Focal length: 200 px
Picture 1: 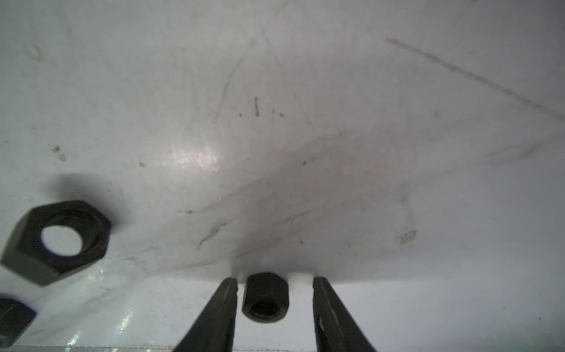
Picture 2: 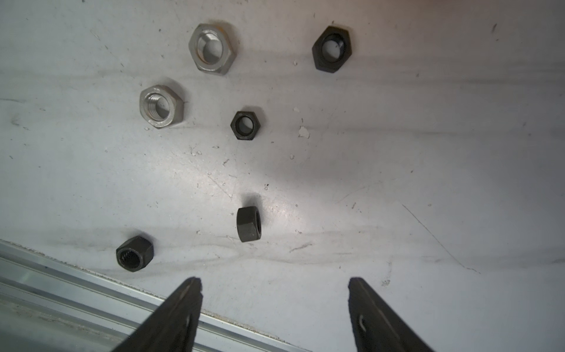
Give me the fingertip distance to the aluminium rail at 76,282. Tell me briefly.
The fingertips are 8.4in from the aluminium rail at 76,282.

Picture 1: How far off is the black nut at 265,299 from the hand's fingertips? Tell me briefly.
I estimate 0.3in.

